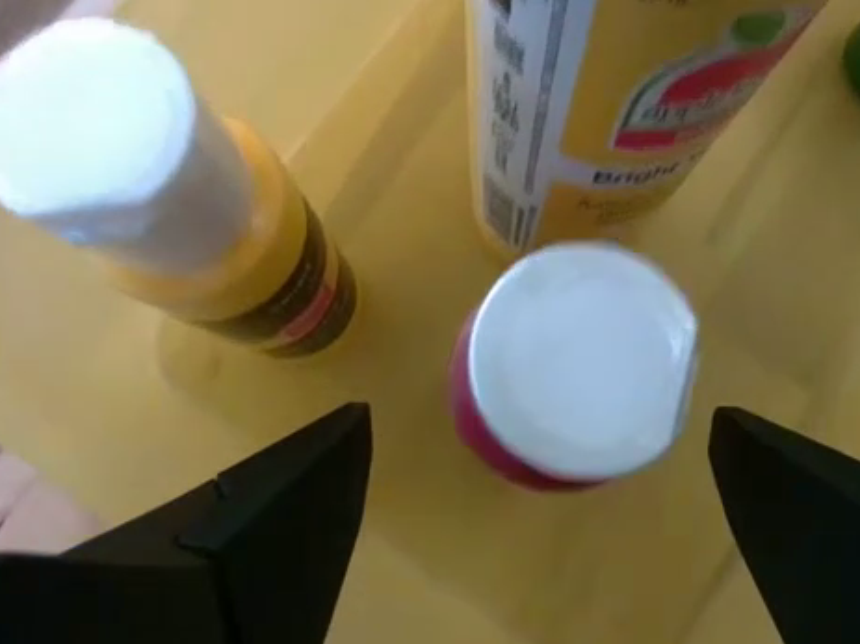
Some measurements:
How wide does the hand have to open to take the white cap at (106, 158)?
~0.024 m.
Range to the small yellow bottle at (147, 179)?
~0.069 m.
